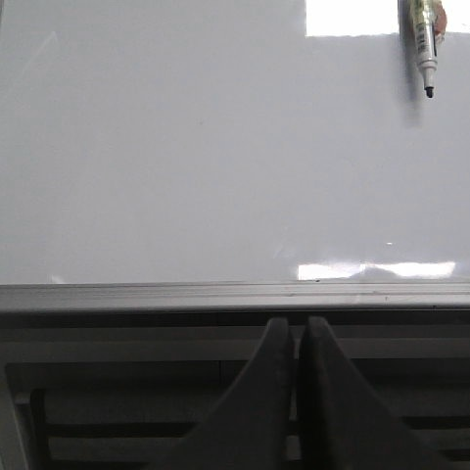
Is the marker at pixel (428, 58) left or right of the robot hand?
Right
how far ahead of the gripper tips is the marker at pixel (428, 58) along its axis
27cm
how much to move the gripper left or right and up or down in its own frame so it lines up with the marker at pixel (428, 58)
Right 10cm, up 6cm
